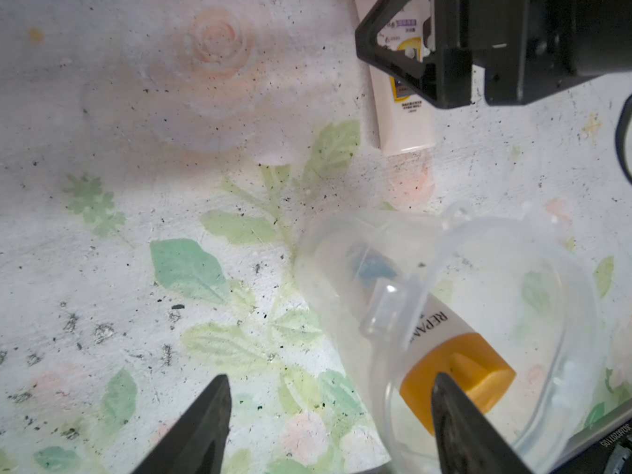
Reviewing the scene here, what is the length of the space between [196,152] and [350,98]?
0.105m

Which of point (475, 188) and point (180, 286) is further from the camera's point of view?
point (475, 188)

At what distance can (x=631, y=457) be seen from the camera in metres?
0.310

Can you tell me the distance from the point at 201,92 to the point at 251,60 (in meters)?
0.036

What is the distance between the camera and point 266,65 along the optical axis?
19.3 cm

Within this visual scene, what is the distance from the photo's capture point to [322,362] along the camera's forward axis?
0.230 metres

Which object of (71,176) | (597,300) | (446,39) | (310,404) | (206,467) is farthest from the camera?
(597,300)

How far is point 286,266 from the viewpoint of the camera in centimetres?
21.4

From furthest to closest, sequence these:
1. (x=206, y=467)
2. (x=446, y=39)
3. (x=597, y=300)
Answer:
1. (x=597, y=300)
2. (x=446, y=39)
3. (x=206, y=467)

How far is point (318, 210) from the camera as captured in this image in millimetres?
214

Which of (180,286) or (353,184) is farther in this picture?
(353,184)

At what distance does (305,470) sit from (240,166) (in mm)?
206

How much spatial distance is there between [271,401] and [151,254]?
12.0cm

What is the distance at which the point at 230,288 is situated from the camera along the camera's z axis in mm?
206

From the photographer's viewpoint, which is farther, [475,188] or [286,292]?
[475,188]

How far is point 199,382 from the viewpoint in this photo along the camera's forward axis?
0.209 meters

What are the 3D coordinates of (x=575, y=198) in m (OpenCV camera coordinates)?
(0.243, -0.034, 0.278)

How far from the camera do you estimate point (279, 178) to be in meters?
0.205

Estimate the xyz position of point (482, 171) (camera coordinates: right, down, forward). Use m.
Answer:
(0.137, -0.050, 0.247)

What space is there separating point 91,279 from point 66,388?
0.059 metres

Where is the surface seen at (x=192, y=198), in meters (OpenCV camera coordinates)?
(-0.073, -0.022, 0.193)

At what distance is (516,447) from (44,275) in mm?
394

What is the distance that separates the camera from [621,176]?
0.292 meters
